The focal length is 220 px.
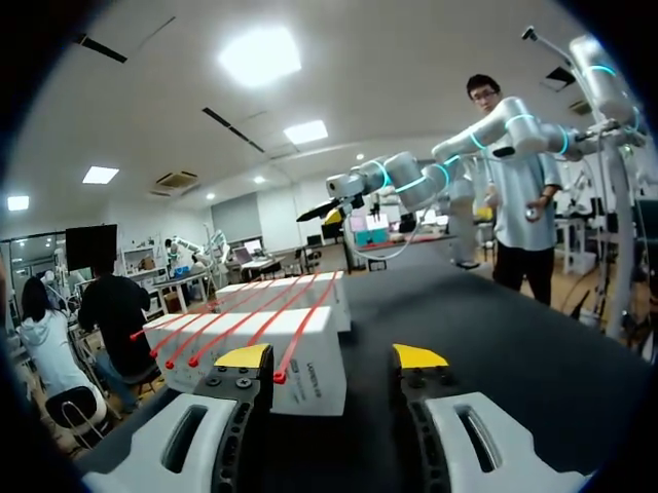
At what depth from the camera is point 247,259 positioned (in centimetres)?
264.2

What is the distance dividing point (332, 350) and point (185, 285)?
5.099 meters

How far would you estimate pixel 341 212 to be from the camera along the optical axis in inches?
21.63

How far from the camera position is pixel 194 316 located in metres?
0.250

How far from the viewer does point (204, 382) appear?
0.063m

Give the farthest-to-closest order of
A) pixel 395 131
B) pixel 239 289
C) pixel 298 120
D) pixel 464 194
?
pixel 395 131, pixel 298 120, pixel 464 194, pixel 239 289

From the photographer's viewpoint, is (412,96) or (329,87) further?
(412,96)

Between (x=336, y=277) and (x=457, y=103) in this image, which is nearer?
(x=336, y=277)

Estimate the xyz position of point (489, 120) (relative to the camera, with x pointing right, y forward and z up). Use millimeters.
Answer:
(541, 503, 466)

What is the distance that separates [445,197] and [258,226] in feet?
14.554

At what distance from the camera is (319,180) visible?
16.101 ft

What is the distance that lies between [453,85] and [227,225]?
232.44 inches

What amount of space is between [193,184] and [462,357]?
4.933 m

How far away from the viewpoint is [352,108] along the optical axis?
252.0 centimetres

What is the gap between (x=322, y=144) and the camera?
359.6 centimetres

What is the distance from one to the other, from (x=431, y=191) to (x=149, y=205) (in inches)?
207.04

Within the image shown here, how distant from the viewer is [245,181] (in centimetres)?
427.4

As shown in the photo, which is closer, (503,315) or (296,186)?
(503,315)

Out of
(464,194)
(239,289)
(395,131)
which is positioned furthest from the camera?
(395,131)

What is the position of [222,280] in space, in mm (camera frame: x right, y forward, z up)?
(-1536, 2710, -368)

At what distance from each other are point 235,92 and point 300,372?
2.539 m

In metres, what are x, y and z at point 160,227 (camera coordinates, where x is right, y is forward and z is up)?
(-3.901, 3.738, 0.604)

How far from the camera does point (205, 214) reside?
5.287 m
